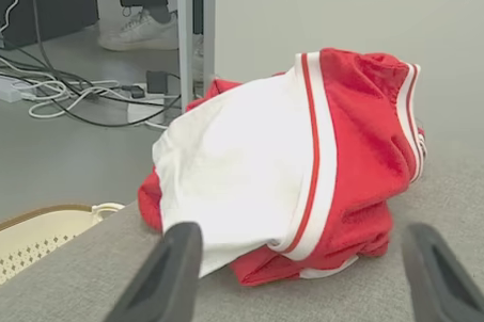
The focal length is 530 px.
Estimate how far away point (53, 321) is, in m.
0.29
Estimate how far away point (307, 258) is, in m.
0.29
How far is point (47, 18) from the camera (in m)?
1.91
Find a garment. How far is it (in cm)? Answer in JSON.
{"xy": [286, 166], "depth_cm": 29.7}
